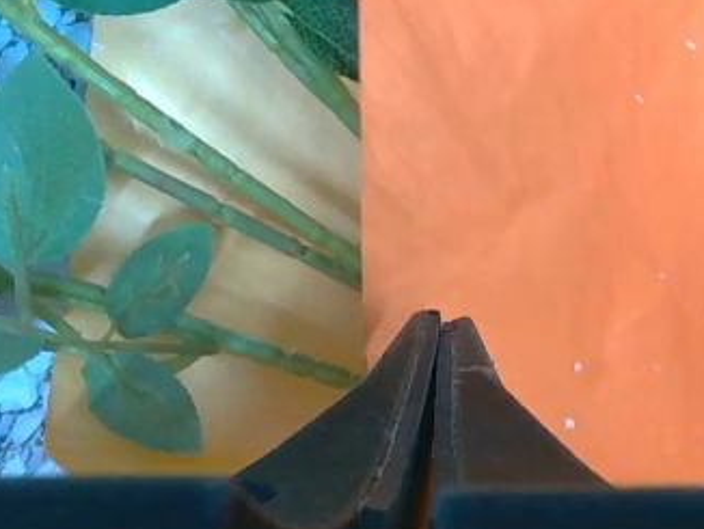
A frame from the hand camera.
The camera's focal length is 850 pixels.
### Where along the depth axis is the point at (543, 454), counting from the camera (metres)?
0.085 metres or so.

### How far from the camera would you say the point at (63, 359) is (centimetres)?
About 21.2 centimetres.

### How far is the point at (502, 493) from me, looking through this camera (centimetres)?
The depth is 3.4 centimetres.

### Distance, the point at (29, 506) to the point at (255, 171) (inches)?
About 7.1 inches apart.

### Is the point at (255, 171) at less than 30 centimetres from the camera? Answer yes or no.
Yes.

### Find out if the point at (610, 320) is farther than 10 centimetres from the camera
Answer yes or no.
Yes.

